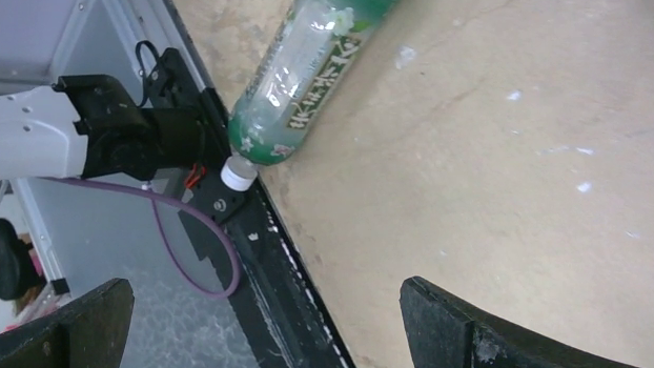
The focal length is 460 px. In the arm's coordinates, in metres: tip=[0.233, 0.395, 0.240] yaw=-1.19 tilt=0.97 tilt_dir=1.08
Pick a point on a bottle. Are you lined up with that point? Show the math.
Bottle: pixel (341, 8)
Spot straight below the gripper: (494, 207)
Error right in the picture ≈ -0.089 m
Error up in the picture ≈ 0.130 m
Picture right, in the arm's axes = (cos(yaw), sin(yaw)) = (cos(-1.19), sin(-1.19)) = (0.372, -0.928)
Picture up, in the arm's axes = (-sin(yaw), cos(yaw)) = (0.928, 0.372)
Move = error right × picture right + error up × picture up = -0.089 × (0.372, -0.928) + 0.130 × (0.928, 0.372) = (0.088, 0.131) m
New position = tip + move = (0.233, 0.395) + (0.088, 0.131) = (0.321, 0.526) m
Length of the move = √(0.088² + 0.131²) = 0.158 m
Lined up (within 0.02 m)? 0.158 ≥ 0.02, so no
